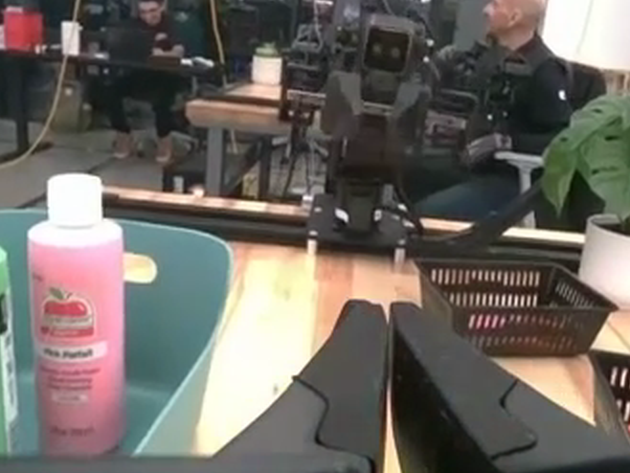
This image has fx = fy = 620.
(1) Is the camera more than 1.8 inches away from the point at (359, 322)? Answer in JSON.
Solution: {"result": true}
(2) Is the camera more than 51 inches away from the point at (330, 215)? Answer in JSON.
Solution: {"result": false}
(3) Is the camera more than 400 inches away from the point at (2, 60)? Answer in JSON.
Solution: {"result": false}
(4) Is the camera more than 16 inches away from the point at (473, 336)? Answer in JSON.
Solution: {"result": true}
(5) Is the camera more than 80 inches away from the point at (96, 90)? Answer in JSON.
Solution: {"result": true}
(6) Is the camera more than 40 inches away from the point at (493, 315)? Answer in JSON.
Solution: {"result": false}
